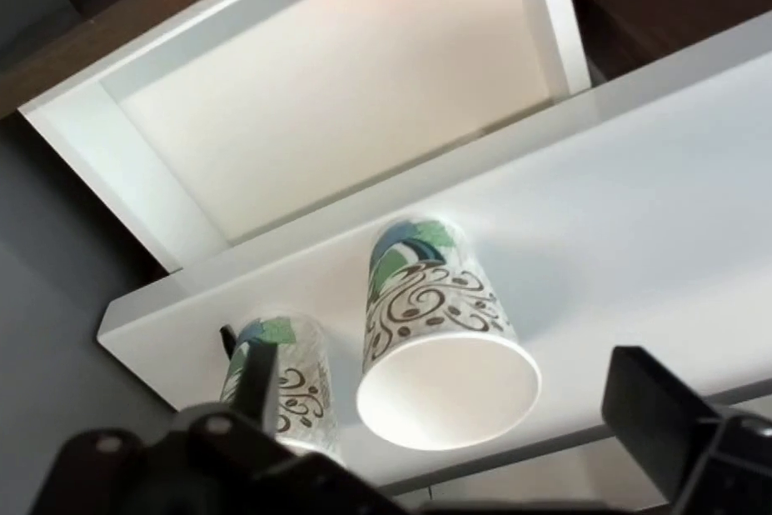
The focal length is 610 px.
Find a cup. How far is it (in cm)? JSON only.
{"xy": [450, 384], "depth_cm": 30.0}
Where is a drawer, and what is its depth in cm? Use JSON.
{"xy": [276, 101], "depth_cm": 46.4}
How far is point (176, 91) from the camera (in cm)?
45.9
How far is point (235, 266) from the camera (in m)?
0.404
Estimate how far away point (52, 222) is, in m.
0.442
